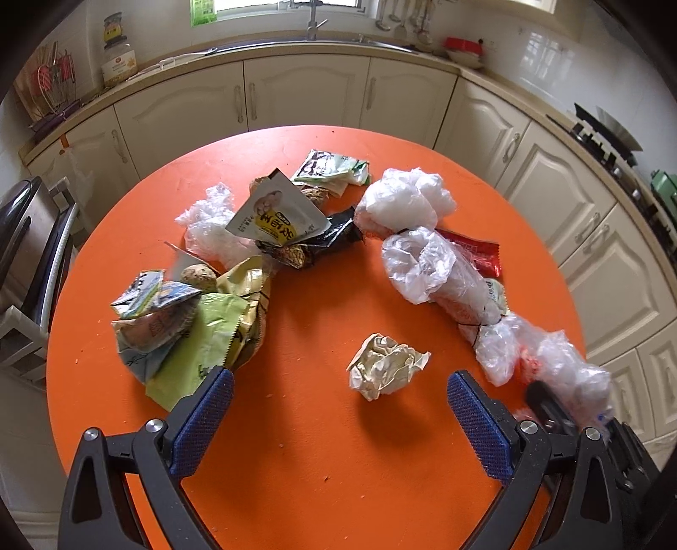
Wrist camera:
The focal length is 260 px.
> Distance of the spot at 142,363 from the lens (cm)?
14.5 cm
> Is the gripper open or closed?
The gripper is open, with its two jaws wide apart.
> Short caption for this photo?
Gripper over crumpled litter in a kitchen
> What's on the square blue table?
The table is actually round and orange, and it holds crumpled plastic bags, wrappers and paper.
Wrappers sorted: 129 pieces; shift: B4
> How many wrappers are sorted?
129 pieces
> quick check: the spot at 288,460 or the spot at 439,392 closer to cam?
the spot at 288,460
